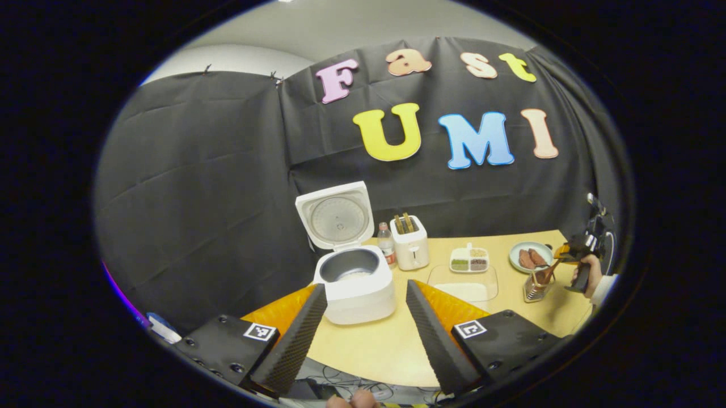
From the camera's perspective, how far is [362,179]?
1043 millimetres

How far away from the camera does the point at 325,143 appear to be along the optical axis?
1.056 metres

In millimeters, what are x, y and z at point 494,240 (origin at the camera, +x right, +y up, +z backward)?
(664, -196, -727)

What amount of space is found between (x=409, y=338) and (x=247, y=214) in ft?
3.237

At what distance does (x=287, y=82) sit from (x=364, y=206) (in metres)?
1.347

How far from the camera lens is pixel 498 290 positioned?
433mm

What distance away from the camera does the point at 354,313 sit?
43.9 cm

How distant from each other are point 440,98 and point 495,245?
88.3 cm

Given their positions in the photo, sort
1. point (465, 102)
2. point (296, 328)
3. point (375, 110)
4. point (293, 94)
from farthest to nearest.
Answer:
point (293, 94)
point (375, 110)
point (465, 102)
point (296, 328)

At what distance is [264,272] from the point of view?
0.872m

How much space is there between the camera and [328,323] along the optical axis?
50.0 centimetres

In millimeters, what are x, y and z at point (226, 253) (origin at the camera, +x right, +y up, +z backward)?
(-698, -268, -693)

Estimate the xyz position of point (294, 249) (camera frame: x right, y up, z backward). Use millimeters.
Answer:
(-463, -325, -1107)

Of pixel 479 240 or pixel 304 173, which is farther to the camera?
pixel 304 173

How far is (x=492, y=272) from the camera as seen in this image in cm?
53.8

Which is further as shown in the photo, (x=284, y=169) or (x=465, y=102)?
(x=284, y=169)

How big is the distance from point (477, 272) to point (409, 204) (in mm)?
557

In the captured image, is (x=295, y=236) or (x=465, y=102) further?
(x=295, y=236)

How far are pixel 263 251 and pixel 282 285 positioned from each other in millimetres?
278

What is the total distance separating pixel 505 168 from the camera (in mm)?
702

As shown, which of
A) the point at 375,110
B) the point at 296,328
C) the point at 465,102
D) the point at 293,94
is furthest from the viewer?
the point at 293,94

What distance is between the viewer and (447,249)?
797 mm

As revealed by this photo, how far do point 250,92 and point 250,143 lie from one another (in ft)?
1.608
